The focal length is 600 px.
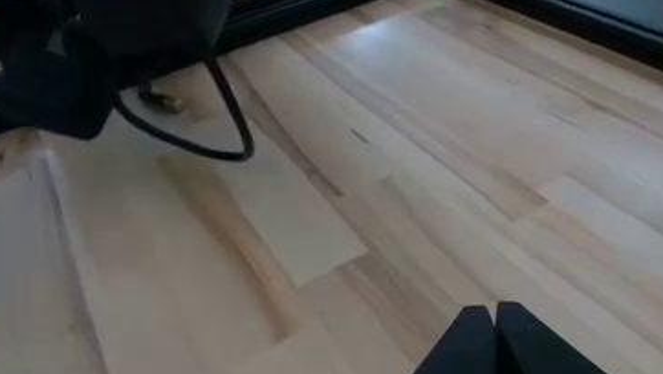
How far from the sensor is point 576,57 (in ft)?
1.404

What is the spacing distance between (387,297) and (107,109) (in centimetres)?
21.0

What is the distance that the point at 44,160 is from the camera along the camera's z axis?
0.455 m

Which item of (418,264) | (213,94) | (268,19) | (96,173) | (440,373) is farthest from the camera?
(268,19)

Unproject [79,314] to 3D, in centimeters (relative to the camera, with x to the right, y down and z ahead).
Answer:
(-12.5, 6.5, 31.7)

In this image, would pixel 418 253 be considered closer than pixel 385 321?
No

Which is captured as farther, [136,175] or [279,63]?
[279,63]

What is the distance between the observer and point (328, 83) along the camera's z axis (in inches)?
18.44

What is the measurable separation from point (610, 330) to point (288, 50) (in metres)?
0.379

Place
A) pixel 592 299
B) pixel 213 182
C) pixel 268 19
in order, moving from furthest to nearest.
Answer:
pixel 268 19 → pixel 213 182 → pixel 592 299

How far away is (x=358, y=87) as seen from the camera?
454mm

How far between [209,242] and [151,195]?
0.234 ft

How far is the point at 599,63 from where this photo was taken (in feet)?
1.366

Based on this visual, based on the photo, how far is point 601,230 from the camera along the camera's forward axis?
284 mm

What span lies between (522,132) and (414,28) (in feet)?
0.633

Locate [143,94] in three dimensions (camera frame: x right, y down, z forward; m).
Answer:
(-0.146, -0.072, 0.505)

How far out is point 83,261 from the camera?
13.84 inches

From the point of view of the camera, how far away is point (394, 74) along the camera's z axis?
460 millimetres

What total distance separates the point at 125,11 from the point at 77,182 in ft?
0.569

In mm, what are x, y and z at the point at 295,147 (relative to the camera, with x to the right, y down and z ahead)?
(-22, -25, 404)

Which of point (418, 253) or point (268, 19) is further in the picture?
point (268, 19)

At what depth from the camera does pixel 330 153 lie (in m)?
0.389

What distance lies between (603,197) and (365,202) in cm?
13.1
